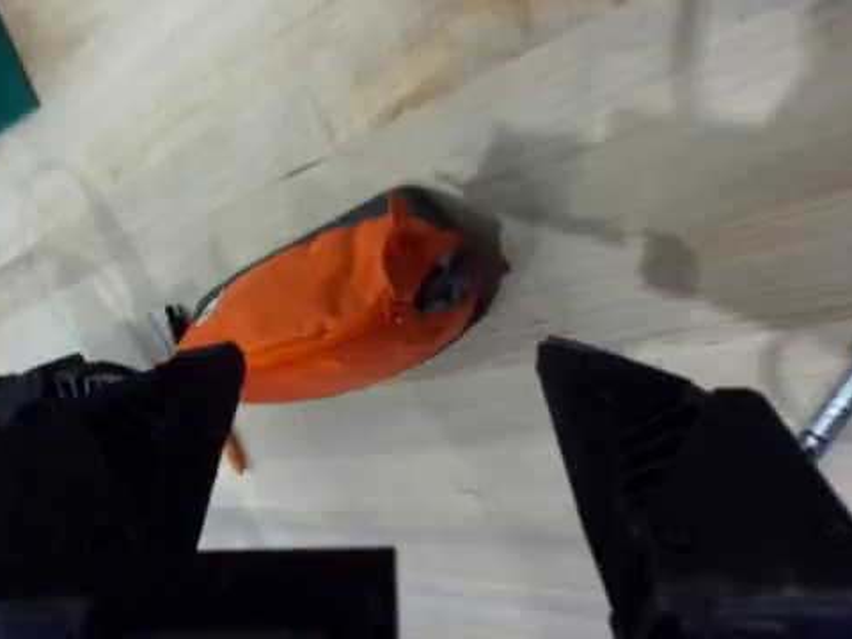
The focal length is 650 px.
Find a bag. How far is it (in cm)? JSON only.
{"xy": [348, 307], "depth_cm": 27.0}
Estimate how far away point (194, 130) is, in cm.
39.4
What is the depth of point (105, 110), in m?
0.436
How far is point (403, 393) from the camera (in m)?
0.381
